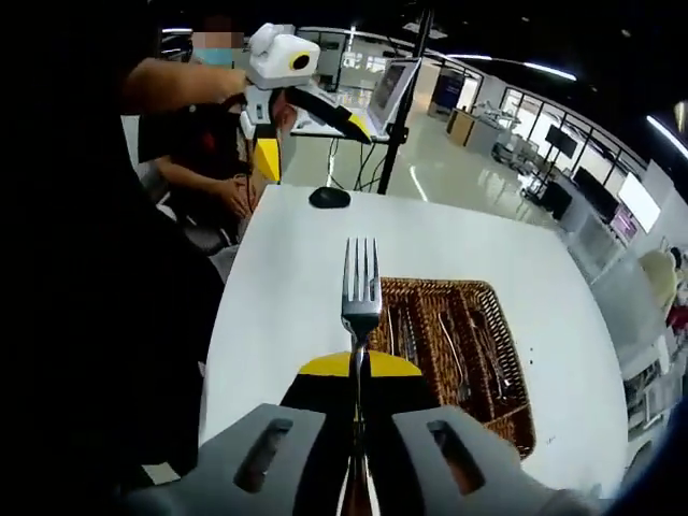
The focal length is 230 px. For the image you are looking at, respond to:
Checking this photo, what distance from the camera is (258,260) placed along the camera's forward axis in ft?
1.315

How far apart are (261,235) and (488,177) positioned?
13.360 feet

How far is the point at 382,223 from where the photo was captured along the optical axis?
0.547 metres

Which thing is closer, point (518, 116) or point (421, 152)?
point (421, 152)

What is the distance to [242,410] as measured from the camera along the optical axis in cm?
22.0

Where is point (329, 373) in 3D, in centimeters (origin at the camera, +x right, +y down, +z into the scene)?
(-1.2, 5.2, 8.7)

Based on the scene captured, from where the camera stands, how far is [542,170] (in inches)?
143.51

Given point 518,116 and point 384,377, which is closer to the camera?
point 384,377

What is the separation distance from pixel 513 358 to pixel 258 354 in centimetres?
41.8

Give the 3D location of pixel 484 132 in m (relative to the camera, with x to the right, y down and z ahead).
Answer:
(2.774, -2.571, 3.885)

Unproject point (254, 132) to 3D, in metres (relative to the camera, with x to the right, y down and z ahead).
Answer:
(-0.113, -0.130, 0.207)

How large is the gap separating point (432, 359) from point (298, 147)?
2.939 meters

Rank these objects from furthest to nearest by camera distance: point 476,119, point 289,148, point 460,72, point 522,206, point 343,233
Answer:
point 460,72
point 476,119
point 522,206
point 289,148
point 343,233

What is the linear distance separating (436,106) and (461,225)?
649.0 cm

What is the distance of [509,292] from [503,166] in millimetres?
5407

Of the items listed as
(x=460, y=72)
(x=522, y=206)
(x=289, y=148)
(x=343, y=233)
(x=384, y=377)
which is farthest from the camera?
(x=460, y=72)

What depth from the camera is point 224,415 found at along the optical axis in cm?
20.6

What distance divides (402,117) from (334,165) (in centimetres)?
196.2

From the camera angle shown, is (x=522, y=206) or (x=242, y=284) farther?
(x=522, y=206)

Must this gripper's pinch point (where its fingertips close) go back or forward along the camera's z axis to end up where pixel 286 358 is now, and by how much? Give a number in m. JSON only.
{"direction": "forward", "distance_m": 0.164}

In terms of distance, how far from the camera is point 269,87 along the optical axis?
20.0cm

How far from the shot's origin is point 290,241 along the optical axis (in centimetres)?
45.1

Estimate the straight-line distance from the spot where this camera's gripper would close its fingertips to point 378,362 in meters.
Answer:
0.032

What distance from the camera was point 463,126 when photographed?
4107mm

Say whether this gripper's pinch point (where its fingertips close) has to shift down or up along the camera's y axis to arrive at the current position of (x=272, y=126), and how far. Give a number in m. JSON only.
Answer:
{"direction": "up", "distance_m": 0.196}

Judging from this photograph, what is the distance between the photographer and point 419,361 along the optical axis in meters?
0.309

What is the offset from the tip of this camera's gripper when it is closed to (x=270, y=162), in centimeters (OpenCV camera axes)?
(-10.6, -15.2, 9.6)
